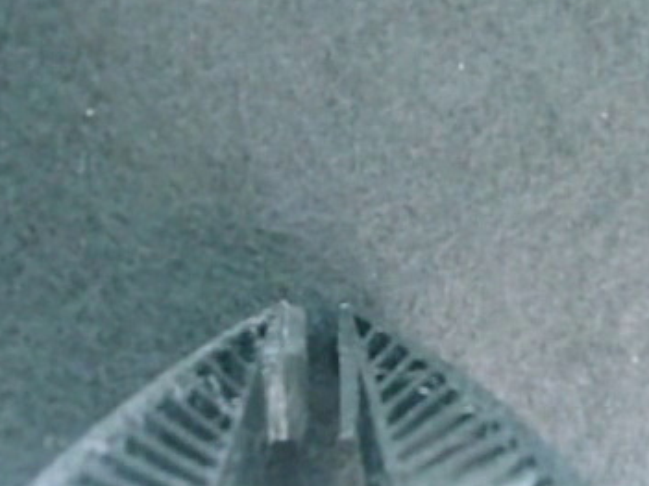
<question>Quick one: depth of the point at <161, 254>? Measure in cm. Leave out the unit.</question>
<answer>13.2</answer>
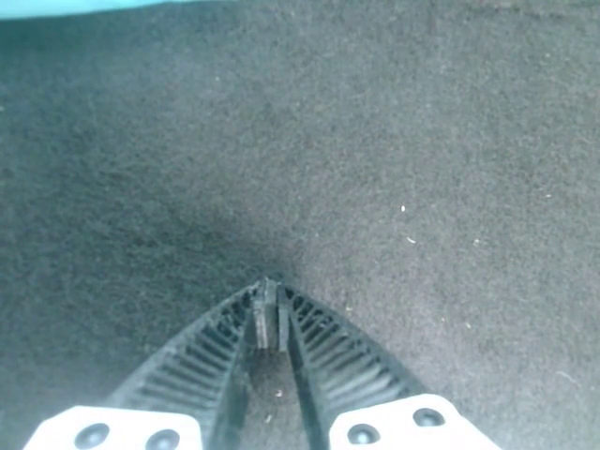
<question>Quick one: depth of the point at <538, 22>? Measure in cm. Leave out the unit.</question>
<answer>12.7</answer>
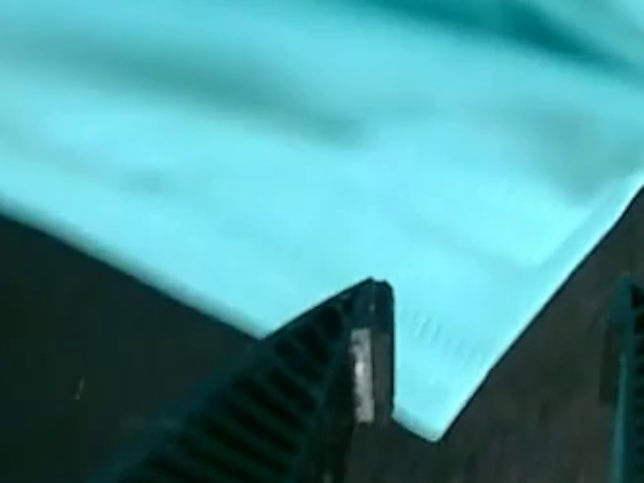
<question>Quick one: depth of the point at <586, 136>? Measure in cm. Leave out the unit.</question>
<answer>14.6</answer>
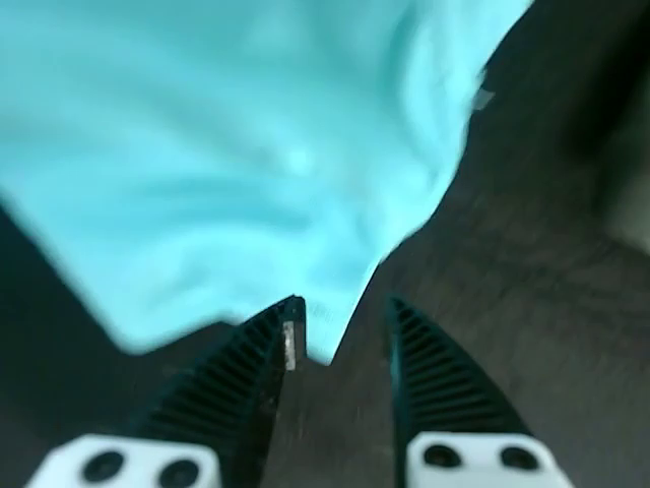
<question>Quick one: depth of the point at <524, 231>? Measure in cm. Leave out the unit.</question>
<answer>17.4</answer>
